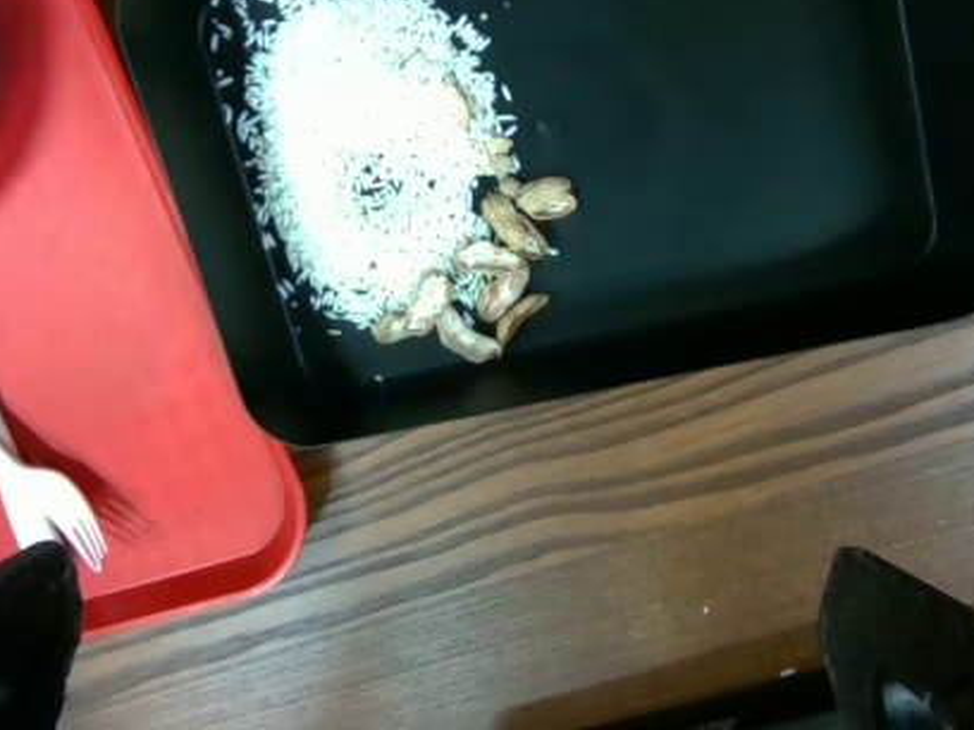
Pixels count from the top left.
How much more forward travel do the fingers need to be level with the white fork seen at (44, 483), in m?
0.215 m from the fingertips.
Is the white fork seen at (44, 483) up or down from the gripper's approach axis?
Shift down.
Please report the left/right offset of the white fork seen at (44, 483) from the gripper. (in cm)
Something like 18.8 cm left.
